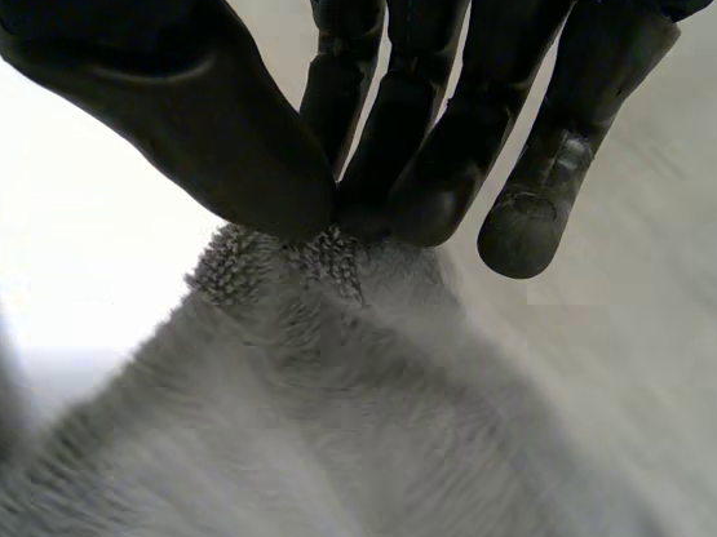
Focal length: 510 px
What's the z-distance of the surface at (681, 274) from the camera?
Around 483 millimeters.
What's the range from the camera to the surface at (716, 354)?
Around 463 millimeters.
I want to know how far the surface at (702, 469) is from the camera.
Around 459 millimeters.
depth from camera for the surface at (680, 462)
Around 466 millimeters.
